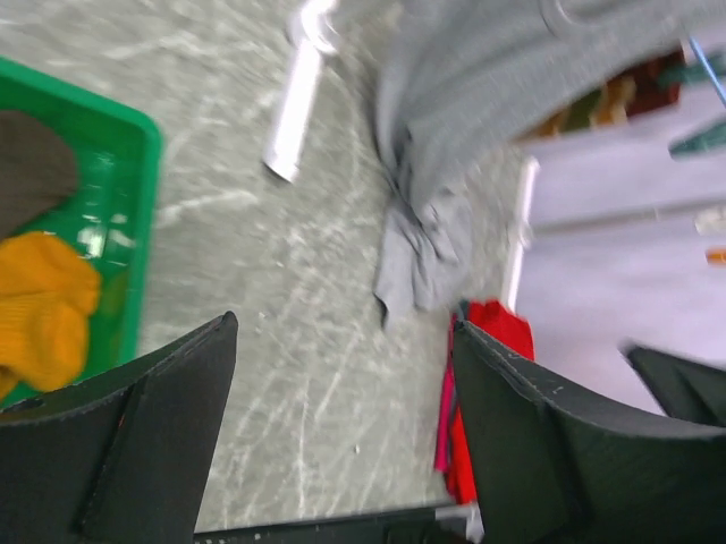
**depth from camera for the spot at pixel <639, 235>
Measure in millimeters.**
Somewhere near 820 millimeters.

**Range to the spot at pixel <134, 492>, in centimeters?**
Looks like 8.4 centimeters.

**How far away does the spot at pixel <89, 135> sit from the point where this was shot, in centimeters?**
The depth is 31.6 centimeters.

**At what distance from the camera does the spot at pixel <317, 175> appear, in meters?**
It's 0.512 meters away.

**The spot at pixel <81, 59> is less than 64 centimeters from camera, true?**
yes

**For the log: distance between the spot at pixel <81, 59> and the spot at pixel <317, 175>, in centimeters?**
Close to 24.5 centimeters.

